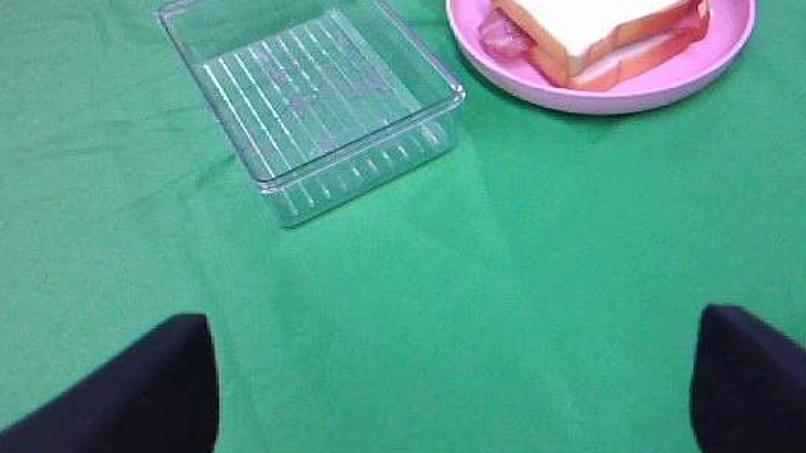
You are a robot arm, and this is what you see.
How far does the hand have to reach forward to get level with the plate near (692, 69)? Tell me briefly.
390 mm forward.
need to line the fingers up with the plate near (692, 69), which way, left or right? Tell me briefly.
My answer: right.
